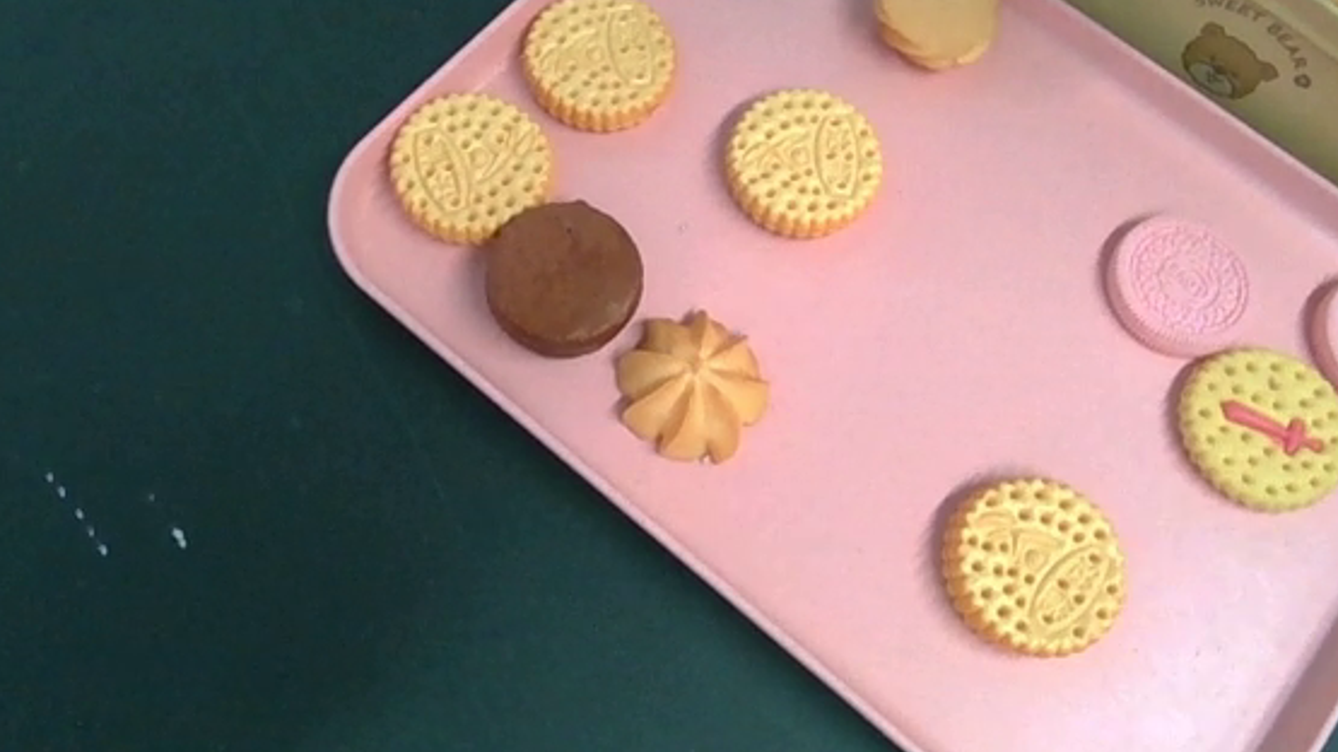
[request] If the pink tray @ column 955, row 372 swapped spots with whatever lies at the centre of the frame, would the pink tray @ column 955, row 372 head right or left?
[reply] left
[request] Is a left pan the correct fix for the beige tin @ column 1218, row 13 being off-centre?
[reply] no
